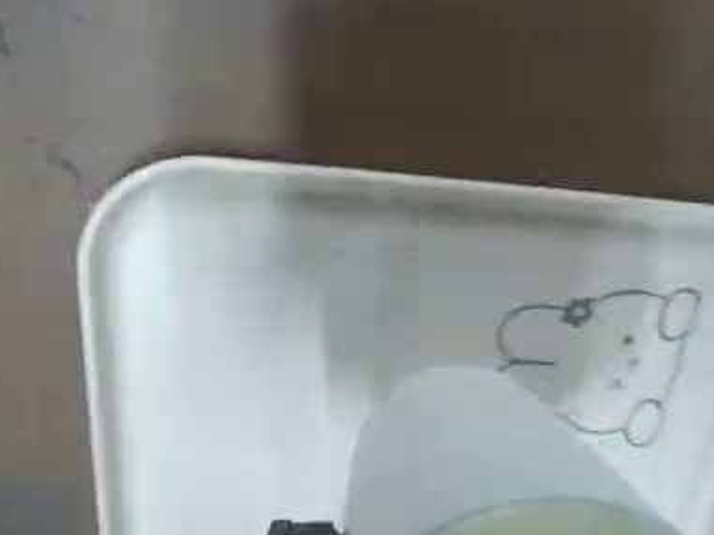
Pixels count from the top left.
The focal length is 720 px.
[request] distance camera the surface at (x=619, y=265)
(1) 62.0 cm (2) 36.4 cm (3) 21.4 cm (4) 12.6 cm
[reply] (3) 21.4 cm
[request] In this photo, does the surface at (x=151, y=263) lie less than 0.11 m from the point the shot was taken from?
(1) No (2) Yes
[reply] (1) No
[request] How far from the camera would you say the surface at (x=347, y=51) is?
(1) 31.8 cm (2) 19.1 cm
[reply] (2) 19.1 cm
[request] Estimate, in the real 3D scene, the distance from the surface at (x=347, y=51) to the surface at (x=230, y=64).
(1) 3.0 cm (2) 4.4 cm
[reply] (1) 3.0 cm
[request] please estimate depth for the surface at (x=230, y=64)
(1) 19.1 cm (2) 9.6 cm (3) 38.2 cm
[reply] (1) 19.1 cm
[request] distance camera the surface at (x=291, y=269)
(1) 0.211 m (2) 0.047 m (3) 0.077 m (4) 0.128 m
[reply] (1) 0.211 m
